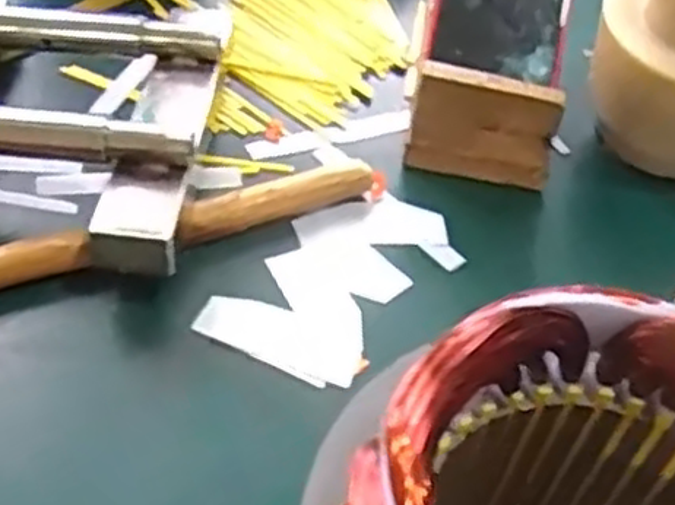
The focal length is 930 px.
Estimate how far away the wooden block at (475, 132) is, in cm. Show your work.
Edge pixels: (412, 101), (557, 132)
True size: about 8.3 cm
Apparent size = sqrt((557 - 412)^2 + (132 - 101)^2) = 148 px
Depth = focal length * true size / apparent size = 930 * 8.3 / 148 = 52.2 cm
